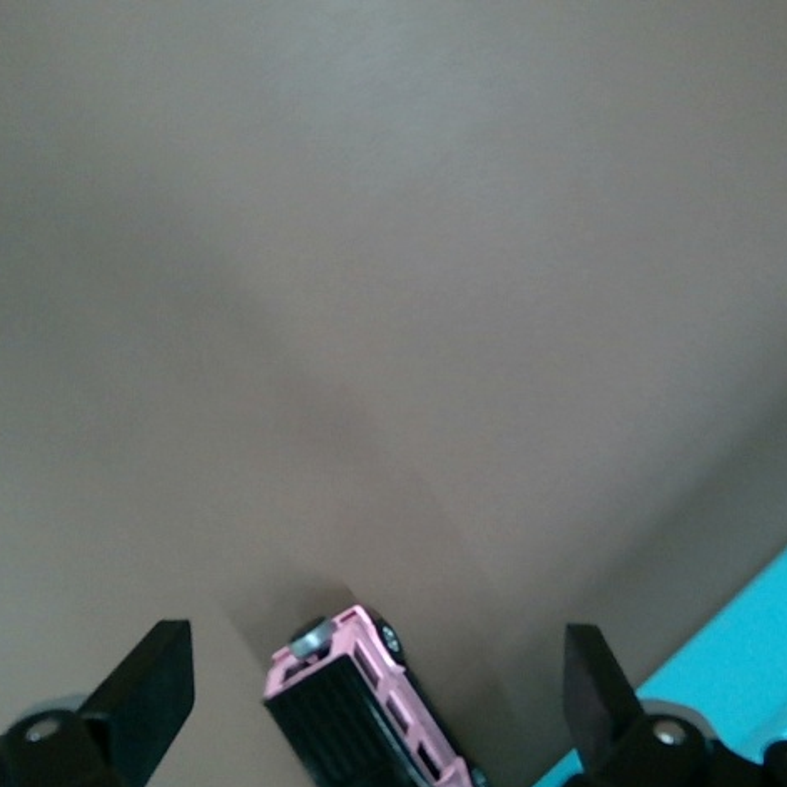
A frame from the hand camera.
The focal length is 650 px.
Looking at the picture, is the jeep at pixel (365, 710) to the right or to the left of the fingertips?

left

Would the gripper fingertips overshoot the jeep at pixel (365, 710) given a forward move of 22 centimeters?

yes

